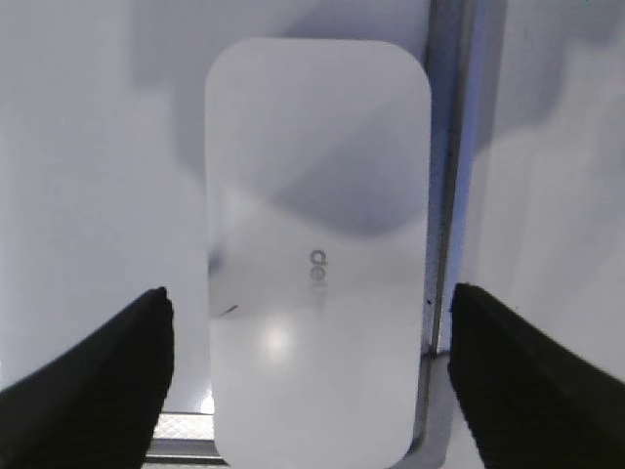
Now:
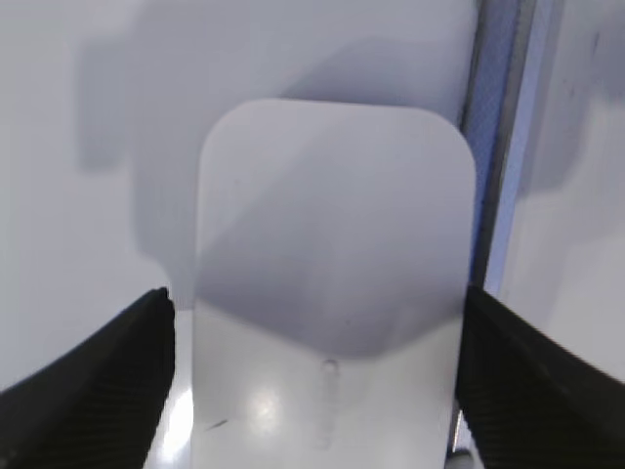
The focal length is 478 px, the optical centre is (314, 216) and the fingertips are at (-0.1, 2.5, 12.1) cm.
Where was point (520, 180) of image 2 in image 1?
[479, 115]
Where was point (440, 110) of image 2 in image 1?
[403, 44]
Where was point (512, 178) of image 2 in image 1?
[472, 111]
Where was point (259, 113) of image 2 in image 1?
[253, 49]
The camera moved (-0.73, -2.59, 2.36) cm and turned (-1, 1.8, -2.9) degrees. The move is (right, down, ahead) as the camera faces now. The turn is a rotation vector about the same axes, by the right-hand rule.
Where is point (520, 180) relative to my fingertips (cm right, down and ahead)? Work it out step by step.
Same point in image 1: (479, 115)
Lens distortion: small
Corrected for the turn = (479, 115) rotated by (1, -1.8, 2.9) degrees = (468, 115)
Parallax in y = 115 − 180 = -65 px
Pixels from centre = 115 − 216 = -101 px
Depth = (focal length × move down − pixels from centre × move ahead) ÷ parallax = (478 × (-2.59) − (-101) × 2.36) ÷ (-65) = (-1238.02 − (-238.36)) ÷ (-65) = -999.66 ÷ (-65) = 15.4 cm
Right of the camera = (x − centre x) × depth ÷ focal length = (520 − 314) × 15.4 ÷ 478 = 6.6 cm
Down from the camera = (y − centre y) × depth ÷ focal length = (180 − 216) × 15.4 ÷ 478 = -1.2 cm
From the fingertips = (right, down, depth) − fingertips = (6.6, -1.2, 15.4) − (-0.1, 2.5, 12.1) = (6.7, -3.7, 3.3) cm
Between the fingers? no
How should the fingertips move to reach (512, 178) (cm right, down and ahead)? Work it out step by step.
Same point in image 1: (472, 111)
Lens distortion: small
Corrected for the turn = (472, 111) rotated by (1, -1.8, 2.9) degrees = (461, 111)
Parallax in y = 111 − 178 = -67 px
Pixels from centre = 111 − 216 = -105 px
Depth = (focal length × move down − pixels from centre × move ahead) ÷ parallax = (478 × (-2.59) − (-105) × 2.36) ÷ (-67) = (-1238.02 − (-247.8)) ÷ (-67) = -990.22 ÷ (-67) = 14.8 cm
Right of the camera = (x − centre x) × depth ÷ focal length = (512 − 314) × 14.8 ÷ 478 = 6.1 cm
Down from the camera = (y − centre y) × depth ÷ focal length = (178 − 216) × 14.8 ÷ 478 = -1.2 cm
From the fingertips = (right, down, depth) − fingertips = (6.1, -1.2, 14.8) − (-0.1, 2.5, 12.1) = (6.2, -3.7, 2.7) cm
Between the fingers? no
